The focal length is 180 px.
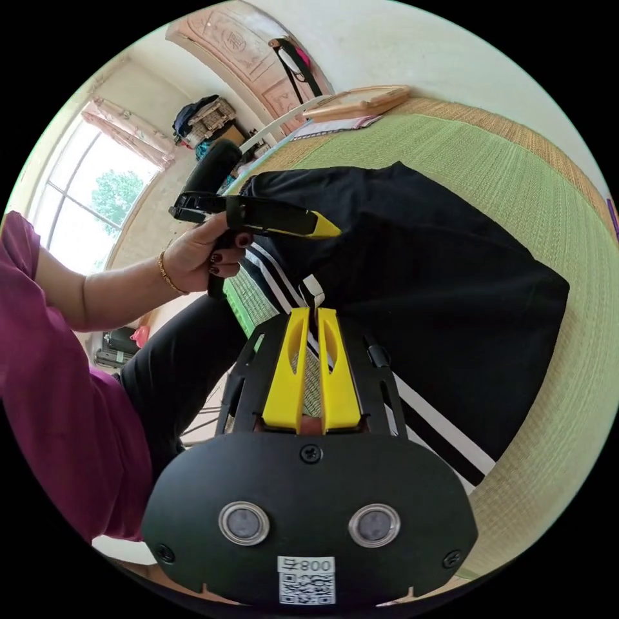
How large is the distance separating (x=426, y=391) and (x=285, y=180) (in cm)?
52.7

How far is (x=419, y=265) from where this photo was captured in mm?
204

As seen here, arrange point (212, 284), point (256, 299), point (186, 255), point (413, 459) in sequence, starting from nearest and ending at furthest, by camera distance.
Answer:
point (413, 459), point (186, 255), point (212, 284), point (256, 299)

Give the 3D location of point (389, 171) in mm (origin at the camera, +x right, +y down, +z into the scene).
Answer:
(153, -279, 272)

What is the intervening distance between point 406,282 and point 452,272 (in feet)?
0.208

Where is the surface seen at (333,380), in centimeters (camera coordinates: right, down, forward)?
(0.9, 2.9, 7.3)

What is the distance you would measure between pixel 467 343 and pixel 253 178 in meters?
0.644

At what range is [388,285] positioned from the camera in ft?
0.688

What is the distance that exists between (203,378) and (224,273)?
322 millimetres

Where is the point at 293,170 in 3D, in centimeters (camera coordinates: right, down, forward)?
(-5.2, -38.6, 40.0)

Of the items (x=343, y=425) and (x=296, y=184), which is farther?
(x=296, y=184)

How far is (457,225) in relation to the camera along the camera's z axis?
0.613ft

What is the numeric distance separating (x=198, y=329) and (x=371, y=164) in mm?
556

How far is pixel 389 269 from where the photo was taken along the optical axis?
214mm

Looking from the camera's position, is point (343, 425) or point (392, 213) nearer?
point (343, 425)

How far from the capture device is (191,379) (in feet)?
1.162

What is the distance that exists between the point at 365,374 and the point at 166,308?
336.6 centimetres

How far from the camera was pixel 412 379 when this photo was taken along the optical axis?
0.566 feet

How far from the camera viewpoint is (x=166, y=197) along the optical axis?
76.97 inches

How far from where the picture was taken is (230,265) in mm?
187

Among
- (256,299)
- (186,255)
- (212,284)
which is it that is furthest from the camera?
(256,299)

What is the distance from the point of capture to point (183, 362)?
1.125ft

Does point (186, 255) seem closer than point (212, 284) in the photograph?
Yes
